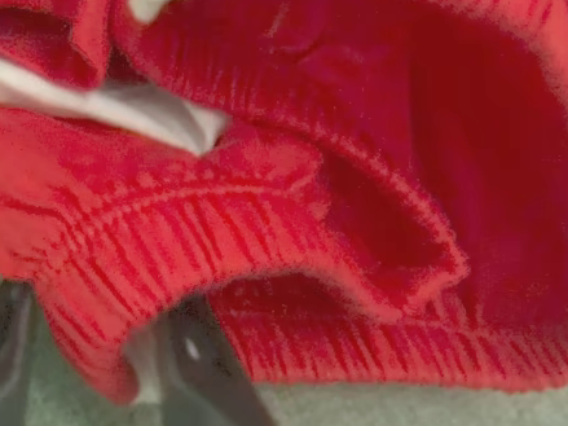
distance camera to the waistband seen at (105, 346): 8.8 cm
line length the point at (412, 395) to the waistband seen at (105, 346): 7.6 cm
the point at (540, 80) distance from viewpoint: 11.4 cm
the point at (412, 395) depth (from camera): 14.1 cm
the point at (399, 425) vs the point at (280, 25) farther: the point at (399, 425)
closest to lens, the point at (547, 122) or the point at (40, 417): the point at (40, 417)
